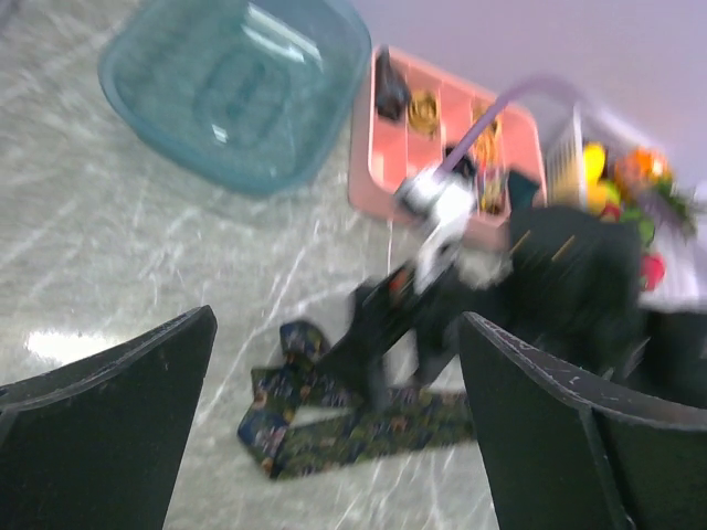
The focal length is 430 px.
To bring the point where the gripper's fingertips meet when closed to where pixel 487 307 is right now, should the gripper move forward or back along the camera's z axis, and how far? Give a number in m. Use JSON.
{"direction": "forward", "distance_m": 0.144}

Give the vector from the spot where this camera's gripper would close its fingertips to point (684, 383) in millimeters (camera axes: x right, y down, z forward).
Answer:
(176, 42, 70)

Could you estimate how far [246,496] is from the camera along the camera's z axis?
42.3cm

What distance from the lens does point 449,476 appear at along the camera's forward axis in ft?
1.714

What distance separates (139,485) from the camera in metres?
0.099

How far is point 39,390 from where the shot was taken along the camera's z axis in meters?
0.078

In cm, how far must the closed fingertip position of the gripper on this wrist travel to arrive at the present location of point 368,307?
14.1

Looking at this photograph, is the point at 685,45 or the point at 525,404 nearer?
the point at 525,404

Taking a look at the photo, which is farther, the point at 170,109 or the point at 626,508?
the point at 170,109

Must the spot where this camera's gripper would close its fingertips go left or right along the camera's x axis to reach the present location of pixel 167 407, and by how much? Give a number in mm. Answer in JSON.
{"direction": "left", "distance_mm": 42}

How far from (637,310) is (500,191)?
0.429 meters

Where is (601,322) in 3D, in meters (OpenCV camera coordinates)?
(0.139, 0.031, 0.239)

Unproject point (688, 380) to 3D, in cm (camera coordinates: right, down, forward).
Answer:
(17.2, 5.8, 21.9)

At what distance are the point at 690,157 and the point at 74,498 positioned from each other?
1.059 m

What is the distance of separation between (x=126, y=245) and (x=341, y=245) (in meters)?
0.253

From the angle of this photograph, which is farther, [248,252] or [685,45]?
[685,45]

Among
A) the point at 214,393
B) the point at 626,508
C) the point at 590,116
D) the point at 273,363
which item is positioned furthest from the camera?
the point at 590,116

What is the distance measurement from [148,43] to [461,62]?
0.479m

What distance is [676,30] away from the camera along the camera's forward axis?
0.617 meters

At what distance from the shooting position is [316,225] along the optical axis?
0.563 m

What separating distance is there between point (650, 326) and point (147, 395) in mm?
277

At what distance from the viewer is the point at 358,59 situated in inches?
24.04

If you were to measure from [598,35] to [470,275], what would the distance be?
1.337ft

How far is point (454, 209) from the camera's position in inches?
11.23

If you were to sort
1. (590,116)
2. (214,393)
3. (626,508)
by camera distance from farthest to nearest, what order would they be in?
(590,116)
(214,393)
(626,508)

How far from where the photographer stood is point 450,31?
0.670 metres

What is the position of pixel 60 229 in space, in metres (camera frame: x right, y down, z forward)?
(-0.294, -0.039, 0.432)
